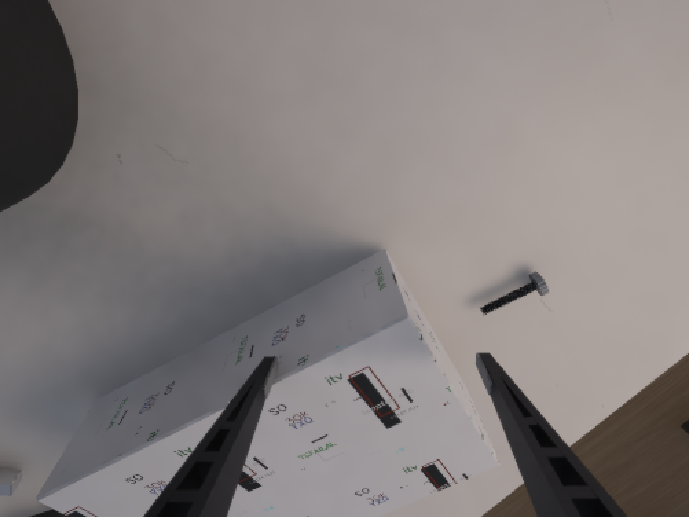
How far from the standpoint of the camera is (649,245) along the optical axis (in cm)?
15.1

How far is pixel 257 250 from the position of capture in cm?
14.0

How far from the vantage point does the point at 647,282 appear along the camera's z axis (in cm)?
16.1

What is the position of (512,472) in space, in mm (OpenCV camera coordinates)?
(98, 123, 222)

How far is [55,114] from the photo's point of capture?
0.10m

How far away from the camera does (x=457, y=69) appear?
114 mm

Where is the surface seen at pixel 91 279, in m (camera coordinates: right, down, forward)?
(-0.089, 0.007, 0.141)

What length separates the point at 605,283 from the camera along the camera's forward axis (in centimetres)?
16.0

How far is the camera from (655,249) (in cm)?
15.3

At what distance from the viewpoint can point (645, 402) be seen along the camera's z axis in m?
1.27

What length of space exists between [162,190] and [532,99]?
0.404 ft

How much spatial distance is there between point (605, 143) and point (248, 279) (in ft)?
0.45

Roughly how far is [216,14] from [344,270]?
0.09 m

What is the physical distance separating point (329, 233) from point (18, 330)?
0.12 m
